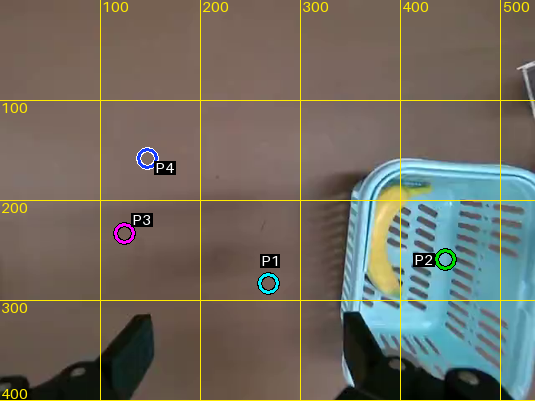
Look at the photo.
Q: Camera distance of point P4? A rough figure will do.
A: It's roughly 0.49 meters from the lens.
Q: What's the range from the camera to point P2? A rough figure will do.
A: Depth: 0.49 meters.
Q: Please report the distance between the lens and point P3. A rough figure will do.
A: The camera is 0.50 meters from point P3.
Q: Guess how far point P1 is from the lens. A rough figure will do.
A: Around 0.50 meters.
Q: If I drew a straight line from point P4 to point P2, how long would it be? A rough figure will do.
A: Looks like 0.47 meters.
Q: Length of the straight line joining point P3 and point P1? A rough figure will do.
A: About 0.23 meters.
